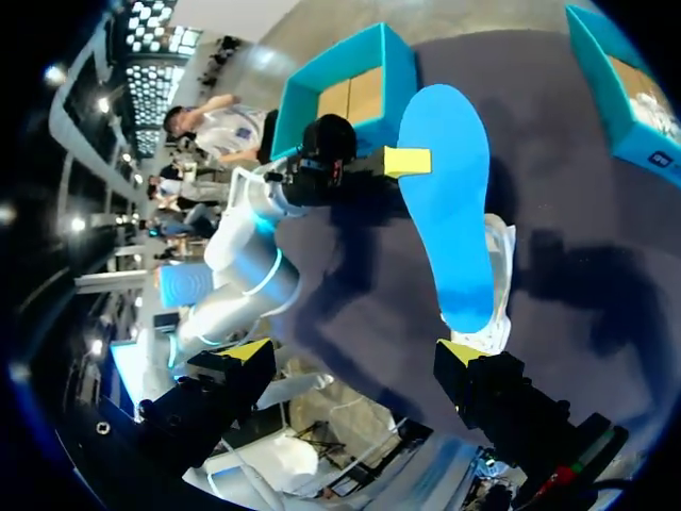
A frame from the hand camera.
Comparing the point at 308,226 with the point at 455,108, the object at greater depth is the point at 308,226.
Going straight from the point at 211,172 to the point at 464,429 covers 4744 mm.
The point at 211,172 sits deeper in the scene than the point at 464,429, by 3015 mm.
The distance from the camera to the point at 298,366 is 2156 mm.
